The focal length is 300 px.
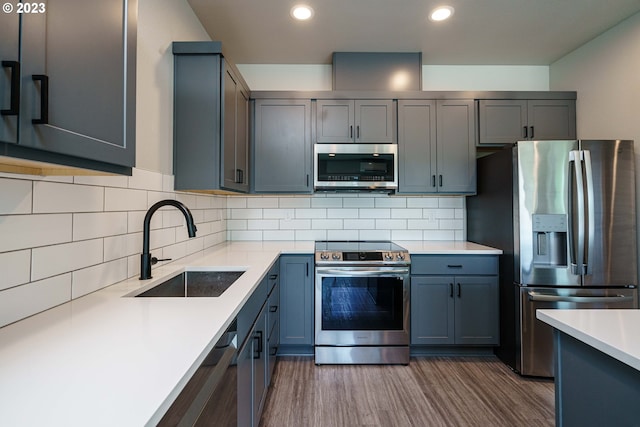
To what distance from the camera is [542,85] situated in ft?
10.2

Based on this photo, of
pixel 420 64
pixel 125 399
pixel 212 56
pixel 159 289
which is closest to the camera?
pixel 125 399

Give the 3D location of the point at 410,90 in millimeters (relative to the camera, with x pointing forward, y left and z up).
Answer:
(2865, -859, 1167)

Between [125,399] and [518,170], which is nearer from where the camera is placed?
[125,399]

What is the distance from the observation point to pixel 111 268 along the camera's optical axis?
1350mm

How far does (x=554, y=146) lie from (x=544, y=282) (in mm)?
992

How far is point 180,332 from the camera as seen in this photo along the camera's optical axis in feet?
2.70

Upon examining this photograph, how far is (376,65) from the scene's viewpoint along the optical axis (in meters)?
2.89

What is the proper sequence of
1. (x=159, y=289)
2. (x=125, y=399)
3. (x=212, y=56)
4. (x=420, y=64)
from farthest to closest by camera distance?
(x=420, y=64)
(x=212, y=56)
(x=159, y=289)
(x=125, y=399)

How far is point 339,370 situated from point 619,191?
8.00ft

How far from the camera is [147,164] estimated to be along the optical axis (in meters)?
1.66

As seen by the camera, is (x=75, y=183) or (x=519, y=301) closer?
(x=75, y=183)

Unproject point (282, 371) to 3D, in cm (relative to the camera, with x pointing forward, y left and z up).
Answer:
(232, 29, -122)

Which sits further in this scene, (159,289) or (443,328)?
(443,328)

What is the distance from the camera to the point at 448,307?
2523 mm

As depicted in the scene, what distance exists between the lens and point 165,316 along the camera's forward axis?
953 millimetres

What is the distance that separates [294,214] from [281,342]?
122 cm

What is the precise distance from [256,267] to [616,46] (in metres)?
3.26

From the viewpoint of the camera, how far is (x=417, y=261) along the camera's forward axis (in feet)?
8.28

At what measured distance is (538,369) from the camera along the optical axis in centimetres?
223

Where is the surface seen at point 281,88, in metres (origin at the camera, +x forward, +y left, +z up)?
(3.07, 0.39, 1.27)

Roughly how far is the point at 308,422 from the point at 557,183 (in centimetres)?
233

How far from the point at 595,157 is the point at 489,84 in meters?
1.33
